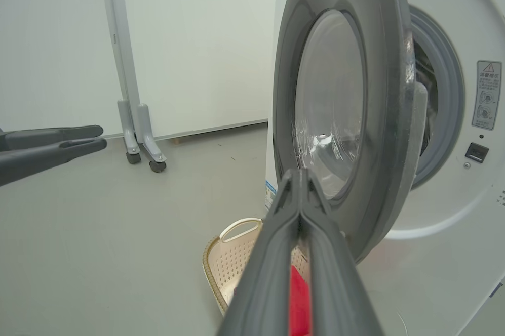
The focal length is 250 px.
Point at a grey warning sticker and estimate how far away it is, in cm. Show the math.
Location: (488, 95)
Opposite edges: (483, 128), (490, 61)
Apparent span = √((490 - 483)² + (128 - 61)²) = 67 px
True span ≈ 6.6 cm
Depth = focal length · true span / apparent span = 250 · 6.6 / 67 = 24.6 cm
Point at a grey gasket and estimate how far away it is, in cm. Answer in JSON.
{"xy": [445, 98], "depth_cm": 27.9}
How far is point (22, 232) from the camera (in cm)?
64.1
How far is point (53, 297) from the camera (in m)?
0.490
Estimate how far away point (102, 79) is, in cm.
94.3
